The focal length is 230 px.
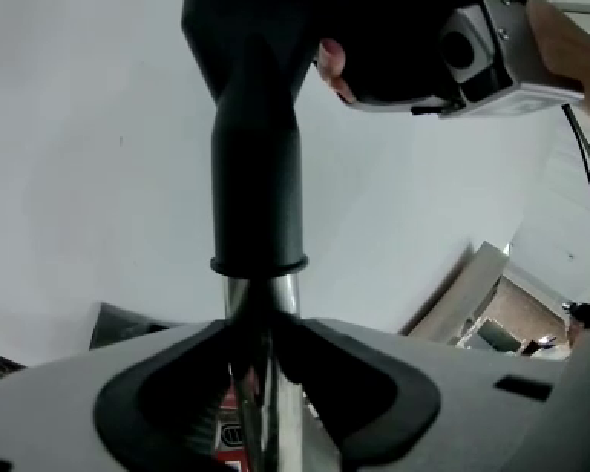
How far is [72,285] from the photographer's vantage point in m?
0.273

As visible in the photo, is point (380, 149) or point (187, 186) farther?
point (380, 149)

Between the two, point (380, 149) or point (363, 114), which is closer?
point (363, 114)

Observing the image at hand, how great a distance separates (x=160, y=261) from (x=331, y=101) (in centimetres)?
36.5

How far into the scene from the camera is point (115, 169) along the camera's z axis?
0.768 ft

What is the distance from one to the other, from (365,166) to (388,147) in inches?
2.54

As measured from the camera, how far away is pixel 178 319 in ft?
1.298

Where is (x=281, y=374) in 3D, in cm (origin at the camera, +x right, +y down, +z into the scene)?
(-0.5, 6.7, 10.5)

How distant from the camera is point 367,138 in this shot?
384mm

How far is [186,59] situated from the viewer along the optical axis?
0.209m

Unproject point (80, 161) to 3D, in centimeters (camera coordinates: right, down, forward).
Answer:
(-26.6, -8.8, 20.7)

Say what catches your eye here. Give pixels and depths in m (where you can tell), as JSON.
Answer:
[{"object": "chrome vacuum wand", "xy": [270, 437]}, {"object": "black nozzle", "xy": [256, 152], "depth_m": 0.085}]

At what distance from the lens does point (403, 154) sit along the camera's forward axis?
1.461 ft

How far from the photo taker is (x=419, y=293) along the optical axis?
839mm

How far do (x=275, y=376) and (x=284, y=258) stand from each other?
0.194 ft

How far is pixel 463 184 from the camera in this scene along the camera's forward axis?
63.3 cm

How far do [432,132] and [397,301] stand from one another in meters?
0.550

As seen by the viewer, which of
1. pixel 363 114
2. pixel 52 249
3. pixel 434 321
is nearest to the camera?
pixel 52 249
